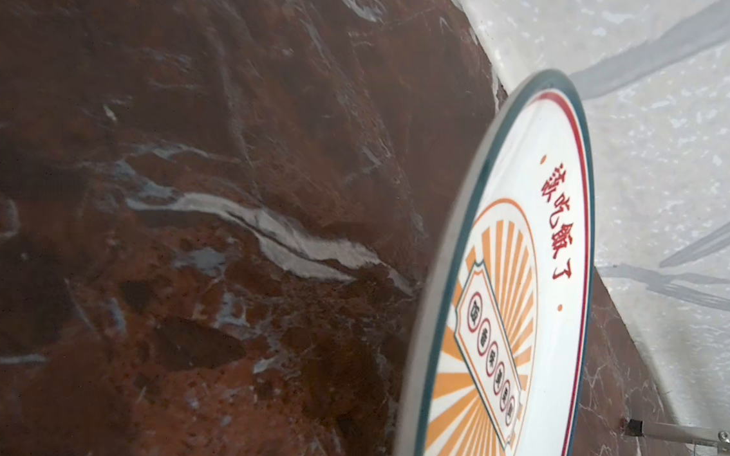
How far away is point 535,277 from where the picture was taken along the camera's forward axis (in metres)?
0.17

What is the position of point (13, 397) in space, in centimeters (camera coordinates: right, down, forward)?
(-8.4, 3.9, 11.0)

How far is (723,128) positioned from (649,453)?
34.7 cm

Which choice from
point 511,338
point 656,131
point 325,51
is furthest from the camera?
point 656,131

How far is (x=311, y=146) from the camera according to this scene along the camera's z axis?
0.18 m

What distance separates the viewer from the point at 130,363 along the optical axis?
5.00 inches

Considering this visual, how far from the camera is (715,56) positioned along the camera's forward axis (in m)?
0.26

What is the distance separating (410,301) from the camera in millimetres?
208

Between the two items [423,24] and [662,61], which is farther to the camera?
[662,61]

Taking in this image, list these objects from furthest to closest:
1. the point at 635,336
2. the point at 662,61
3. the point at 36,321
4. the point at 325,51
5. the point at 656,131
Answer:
1. the point at 635,336
2. the point at 656,131
3. the point at 662,61
4. the point at 325,51
5. the point at 36,321

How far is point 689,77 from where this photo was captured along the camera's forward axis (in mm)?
279

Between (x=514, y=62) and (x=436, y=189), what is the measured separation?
0.15 metres

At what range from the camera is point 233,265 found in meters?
0.15

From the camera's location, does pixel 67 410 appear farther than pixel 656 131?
No

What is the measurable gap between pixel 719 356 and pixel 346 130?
53.4 centimetres

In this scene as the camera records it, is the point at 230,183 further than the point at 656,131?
No

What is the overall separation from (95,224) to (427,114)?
0.533ft

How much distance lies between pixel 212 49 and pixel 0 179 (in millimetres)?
72

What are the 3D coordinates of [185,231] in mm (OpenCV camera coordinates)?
(-55, 2, 143)

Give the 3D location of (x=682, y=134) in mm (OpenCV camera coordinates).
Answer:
(237, -65, 306)

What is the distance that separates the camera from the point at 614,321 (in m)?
0.40

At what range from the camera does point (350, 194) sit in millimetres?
192

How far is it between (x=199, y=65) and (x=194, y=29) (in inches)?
0.43
